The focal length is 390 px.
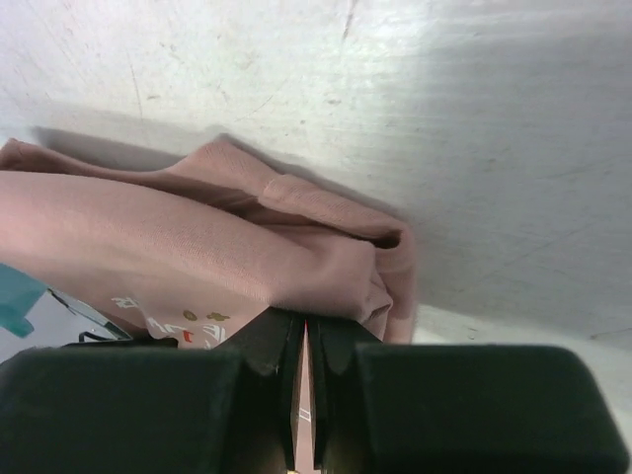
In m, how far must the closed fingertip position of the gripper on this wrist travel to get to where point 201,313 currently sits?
0.054

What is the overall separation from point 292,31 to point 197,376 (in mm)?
74

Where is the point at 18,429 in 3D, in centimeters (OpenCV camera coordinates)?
(-2.2, 1.4, 2.9)

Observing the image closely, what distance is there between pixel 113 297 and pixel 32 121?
9.6cm

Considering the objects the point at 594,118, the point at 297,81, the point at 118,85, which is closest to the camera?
the point at 594,118

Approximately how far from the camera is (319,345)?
0.082m

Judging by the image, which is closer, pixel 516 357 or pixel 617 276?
pixel 516 357

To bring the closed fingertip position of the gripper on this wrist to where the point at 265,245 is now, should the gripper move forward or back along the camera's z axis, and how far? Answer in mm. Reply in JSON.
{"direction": "back", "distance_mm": 38}

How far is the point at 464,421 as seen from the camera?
0.097 ft

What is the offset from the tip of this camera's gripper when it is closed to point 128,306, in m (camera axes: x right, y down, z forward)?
(-0.092, 0.018, 0.049)

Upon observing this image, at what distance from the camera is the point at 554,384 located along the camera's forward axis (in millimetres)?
31

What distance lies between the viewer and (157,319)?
7.86 inches

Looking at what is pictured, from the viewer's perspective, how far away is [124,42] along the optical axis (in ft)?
0.365

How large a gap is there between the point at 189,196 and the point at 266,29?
0.225ft

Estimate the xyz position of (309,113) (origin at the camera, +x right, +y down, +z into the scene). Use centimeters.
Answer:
(-0.1, -3.0, 9.5)

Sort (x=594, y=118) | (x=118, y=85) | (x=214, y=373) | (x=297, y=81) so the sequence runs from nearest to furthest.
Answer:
(x=214, y=373), (x=594, y=118), (x=297, y=81), (x=118, y=85)

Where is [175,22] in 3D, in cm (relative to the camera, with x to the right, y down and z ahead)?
(-3.5, -5.3, 9.6)

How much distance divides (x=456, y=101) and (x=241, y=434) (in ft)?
0.221

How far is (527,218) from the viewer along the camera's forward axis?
84 mm

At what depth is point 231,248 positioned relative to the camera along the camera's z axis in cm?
11.2

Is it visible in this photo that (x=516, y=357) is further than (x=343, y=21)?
No

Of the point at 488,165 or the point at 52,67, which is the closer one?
the point at 488,165

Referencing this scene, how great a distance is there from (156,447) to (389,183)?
81mm

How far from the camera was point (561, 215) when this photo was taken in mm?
80

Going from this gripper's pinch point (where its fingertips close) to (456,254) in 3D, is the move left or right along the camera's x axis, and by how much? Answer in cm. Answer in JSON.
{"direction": "right", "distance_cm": 4.1}

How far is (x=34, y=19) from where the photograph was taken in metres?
0.126

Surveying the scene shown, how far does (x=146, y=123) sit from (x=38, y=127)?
0.096 meters
